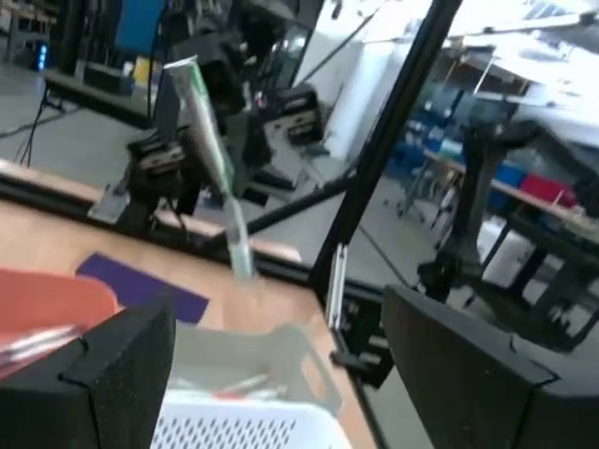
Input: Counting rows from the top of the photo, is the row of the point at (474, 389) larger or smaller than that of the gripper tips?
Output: The row number is larger for the point at (474, 389).
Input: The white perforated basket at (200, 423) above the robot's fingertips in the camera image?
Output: No.
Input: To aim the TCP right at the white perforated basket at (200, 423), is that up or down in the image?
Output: Go down to aim at the white perforated basket at (200, 423).
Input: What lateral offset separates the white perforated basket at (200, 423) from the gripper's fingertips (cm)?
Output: About 4.4 cm left.
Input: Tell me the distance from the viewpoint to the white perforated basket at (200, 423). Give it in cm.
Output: That's 33.2 cm.
